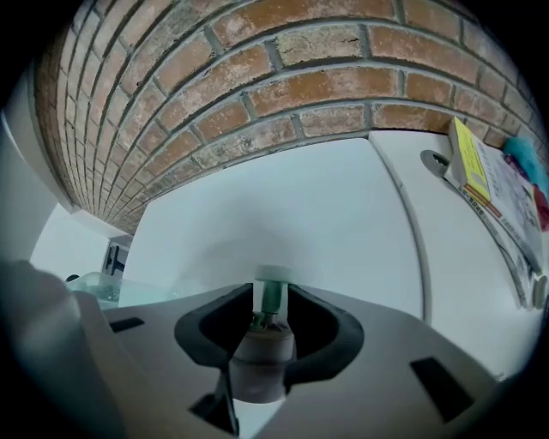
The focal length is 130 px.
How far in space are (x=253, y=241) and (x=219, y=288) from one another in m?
0.082

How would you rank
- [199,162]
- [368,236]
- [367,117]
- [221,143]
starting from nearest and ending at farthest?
[368,236] → [367,117] → [221,143] → [199,162]

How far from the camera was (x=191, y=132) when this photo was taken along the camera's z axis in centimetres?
19.8

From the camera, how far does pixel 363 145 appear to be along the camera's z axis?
171 mm

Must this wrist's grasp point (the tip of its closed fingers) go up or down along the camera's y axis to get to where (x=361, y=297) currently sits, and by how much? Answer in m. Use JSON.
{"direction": "down", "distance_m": 0.020}

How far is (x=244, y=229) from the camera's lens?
18.8cm

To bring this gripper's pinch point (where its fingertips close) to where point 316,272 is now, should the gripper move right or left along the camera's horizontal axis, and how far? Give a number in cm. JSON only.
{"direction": "right", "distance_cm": 5.6}

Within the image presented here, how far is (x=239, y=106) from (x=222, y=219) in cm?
18.9

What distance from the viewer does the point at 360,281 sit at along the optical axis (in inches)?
4.23

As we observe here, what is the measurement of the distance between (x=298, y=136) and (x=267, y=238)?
185 mm

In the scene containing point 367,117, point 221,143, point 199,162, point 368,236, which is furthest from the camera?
point 199,162

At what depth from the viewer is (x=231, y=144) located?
0.226 meters

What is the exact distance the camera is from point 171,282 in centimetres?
20.0

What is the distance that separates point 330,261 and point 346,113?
21.9 centimetres

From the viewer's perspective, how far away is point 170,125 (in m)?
0.178

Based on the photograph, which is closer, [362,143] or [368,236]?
[368,236]

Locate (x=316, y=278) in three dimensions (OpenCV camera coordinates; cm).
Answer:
(4.7, 5.9, 12.6)

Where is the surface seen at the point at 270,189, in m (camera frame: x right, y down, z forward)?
(-0.001, -0.053, 0.202)

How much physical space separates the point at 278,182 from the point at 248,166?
0.299 feet

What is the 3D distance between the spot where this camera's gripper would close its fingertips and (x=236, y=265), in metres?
0.073

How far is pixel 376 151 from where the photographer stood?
15.7cm

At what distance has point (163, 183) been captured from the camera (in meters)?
0.337

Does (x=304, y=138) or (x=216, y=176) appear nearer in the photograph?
(x=304, y=138)

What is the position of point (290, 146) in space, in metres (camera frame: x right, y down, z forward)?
(0.036, -0.144, 0.222)

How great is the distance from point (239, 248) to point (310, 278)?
101mm

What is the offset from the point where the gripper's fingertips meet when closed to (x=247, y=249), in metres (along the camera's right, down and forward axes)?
(-0.025, -0.017, 0.065)

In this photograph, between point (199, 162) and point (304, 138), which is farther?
point (199, 162)
